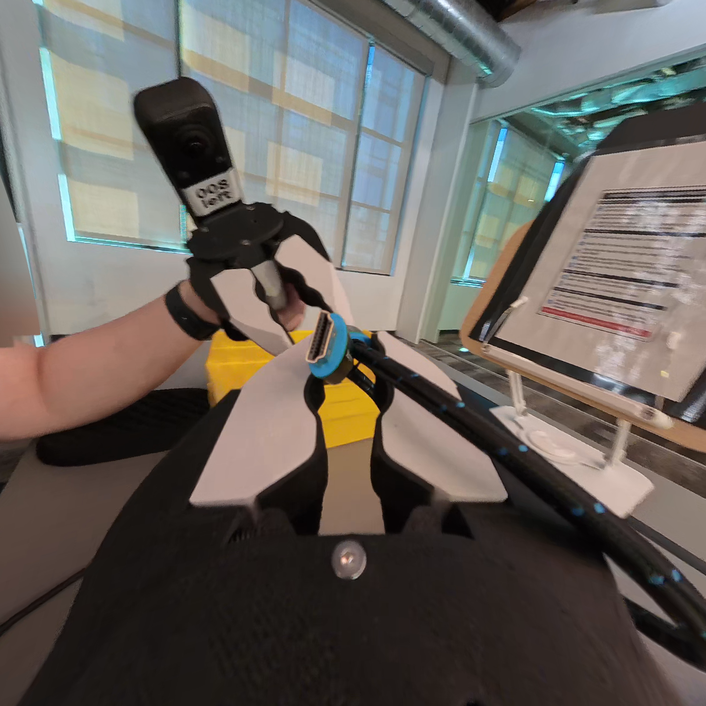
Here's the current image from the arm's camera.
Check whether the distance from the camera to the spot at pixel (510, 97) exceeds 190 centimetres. yes
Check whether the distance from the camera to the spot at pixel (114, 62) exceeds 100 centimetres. yes
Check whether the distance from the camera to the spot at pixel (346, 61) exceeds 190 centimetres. yes
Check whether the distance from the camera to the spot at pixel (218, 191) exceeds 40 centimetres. no
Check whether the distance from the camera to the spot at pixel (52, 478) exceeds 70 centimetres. no
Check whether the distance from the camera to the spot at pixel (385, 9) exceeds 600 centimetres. no
